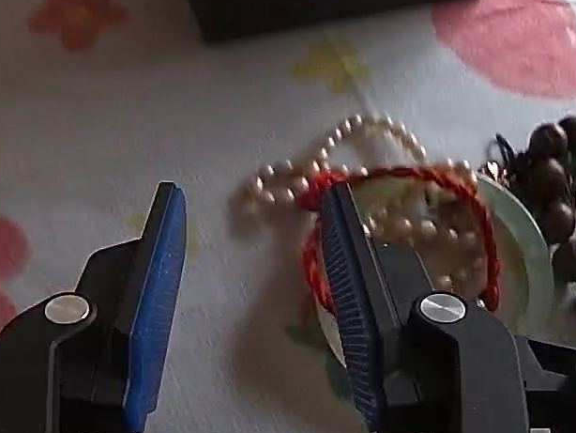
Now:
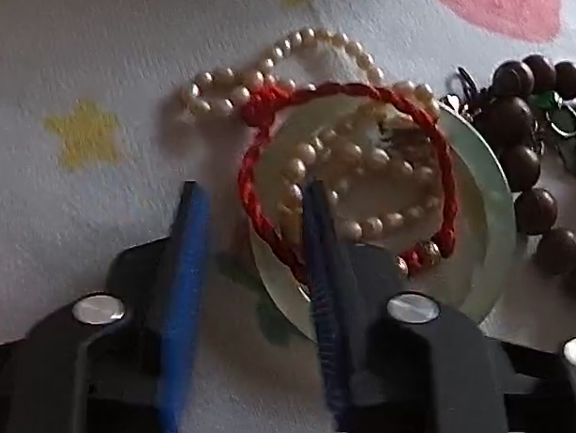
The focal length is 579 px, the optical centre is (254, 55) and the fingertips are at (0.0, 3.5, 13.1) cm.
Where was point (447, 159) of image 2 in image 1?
[487, 224]
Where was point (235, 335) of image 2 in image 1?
[305, 392]
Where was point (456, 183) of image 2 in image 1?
[497, 244]
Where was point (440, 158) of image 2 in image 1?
[481, 224]
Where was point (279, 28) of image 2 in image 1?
[329, 118]
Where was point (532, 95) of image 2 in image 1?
[567, 154]
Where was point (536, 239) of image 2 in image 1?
[574, 286]
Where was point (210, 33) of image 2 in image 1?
[268, 128]
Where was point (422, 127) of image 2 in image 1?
[463, 199]
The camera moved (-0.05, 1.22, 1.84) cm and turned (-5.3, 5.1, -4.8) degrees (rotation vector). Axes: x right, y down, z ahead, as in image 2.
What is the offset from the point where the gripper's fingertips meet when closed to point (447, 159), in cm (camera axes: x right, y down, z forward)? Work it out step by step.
Match in image 1: (487, 224)
Lens distortion: too large to triangulate
Depth by eye ≈ 14.2 cm
Right of the camera ≈ 5.0 cm
Down from the camera ≈ 2.7 cm
Offset = (right, down, depth) - fingertips = (5.0, 2.7, 14.2) - (0.0, 3.5, 13.1) = (5.0, -0.8, 1.1) cm
Between the fingers? maybe
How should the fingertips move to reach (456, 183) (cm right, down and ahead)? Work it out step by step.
Match in image 1: (497, 244)
Lens distortion: too large to triangulate
Depth by eye ≈ 14.3 cm
Right of the camera ≈ 5.3 cm
Down from the camera ≈ 3.4 cm
Offset = (right, down, depth) - fingertips = (5.3, 3.4, 14.3) - (0.0, 3.5, 13.1) = (5.3, -0.1, 1.2) cm
Between the fingers? no
